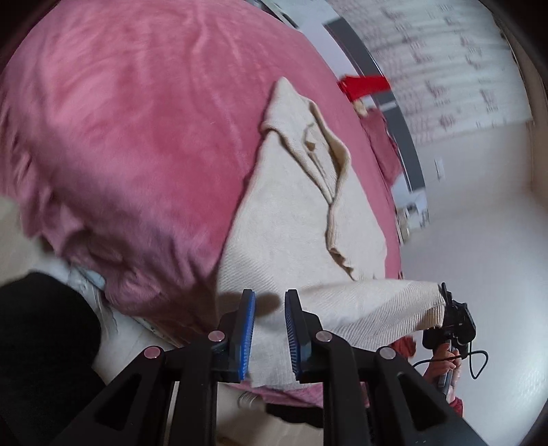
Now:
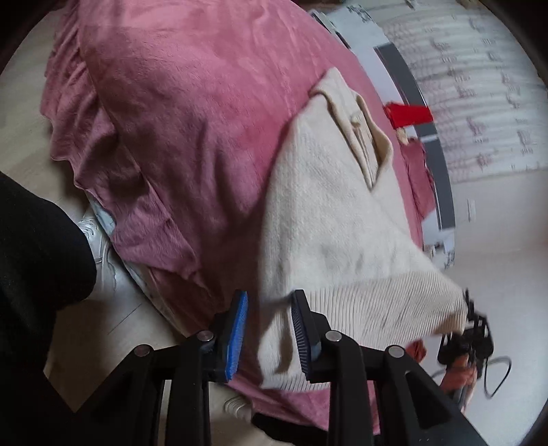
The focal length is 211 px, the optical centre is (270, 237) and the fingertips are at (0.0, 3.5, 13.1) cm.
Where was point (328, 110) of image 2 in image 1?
[281, 144]
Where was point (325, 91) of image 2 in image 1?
[275, 126]
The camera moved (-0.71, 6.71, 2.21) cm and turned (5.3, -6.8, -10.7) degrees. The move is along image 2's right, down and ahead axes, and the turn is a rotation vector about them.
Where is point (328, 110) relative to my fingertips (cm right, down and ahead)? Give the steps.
Match in image 1: (281, 144)
Lens distortion: too large to triangulate
Depth by eye ≈ 19.2 cm
Right of the camera ≈ 6.3 cm
Down from the camera ≈ -13.8 cm
From the fingertips = (right, down, depth) - fingertips = (6.3, -13.8, 19.2) - (0.0, 3.5, 13.1) = (6.3, -17.3, 6.1) cm
If I closed now, would that point be between the fingertips? no
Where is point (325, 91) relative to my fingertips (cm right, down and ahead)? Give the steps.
Match in image 1: (275, 126)
Lens distortion: too large to triangulate
Depth by eye ≈ 18.9 cm
Right of the camera ≈ 6.1 cm
Down from the camera ≈ -16.4 cm
From the fingertips = (right, down, depth) - fingertips = (6.1, -16.4, 18.9) - (0.0, 3.5, 13.1) = (6.1, -19.9, 5.8) cm
If I closed now, would that point be between the fingertips? no
